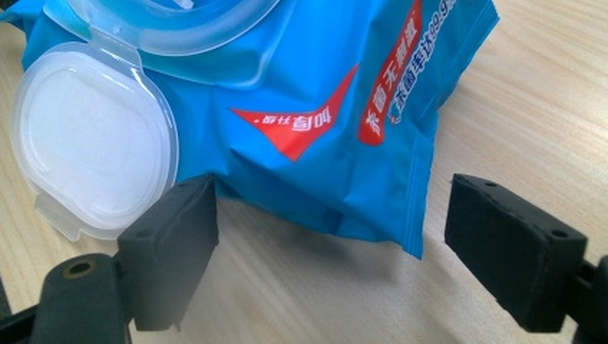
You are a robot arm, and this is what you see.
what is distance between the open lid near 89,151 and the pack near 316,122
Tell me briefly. 9.2 centimeters or so.
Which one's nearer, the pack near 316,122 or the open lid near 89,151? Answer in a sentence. The pack is closer to the camera.
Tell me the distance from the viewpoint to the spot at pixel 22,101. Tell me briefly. 12.9 centimeters, roughly.
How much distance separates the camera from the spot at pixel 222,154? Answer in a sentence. Its depth is about 9.2 centimeters.
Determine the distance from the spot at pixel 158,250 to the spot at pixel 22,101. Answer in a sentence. They're about 12.1 centimeters apart.
